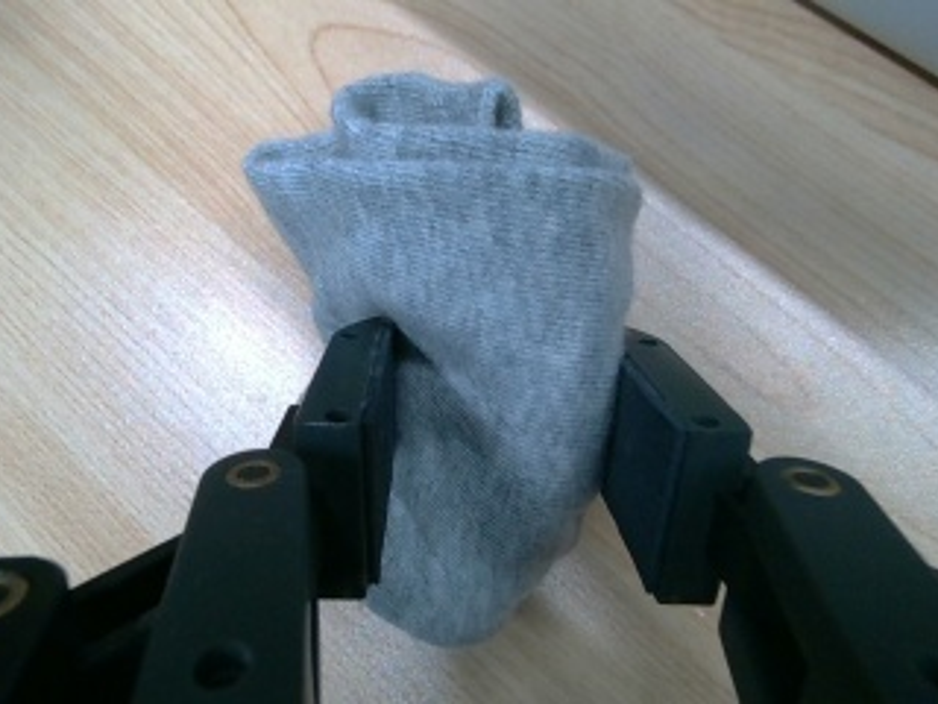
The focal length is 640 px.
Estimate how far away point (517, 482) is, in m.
0.087
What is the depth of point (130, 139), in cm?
14.7
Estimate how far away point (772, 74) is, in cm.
12.0
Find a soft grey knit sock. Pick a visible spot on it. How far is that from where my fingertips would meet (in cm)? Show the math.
Where the fingertips would meet: at (488, 388), depth ≈ 11.2 cm
Soft grey knit sock: at (455, 215), depth ≈ 8.2 cm
Forward = object depth − fingertip depth = 8.2 − 11.2 = -3.0 cm
Right of the fingertips ≈ -0.7 cm
Down from the fingertips ≈ -2.4 cm
Distance = √(forward² + right² + down²) = √((-3.0)² + (-0.7)² + (-2.4)²) = 3.9 cm
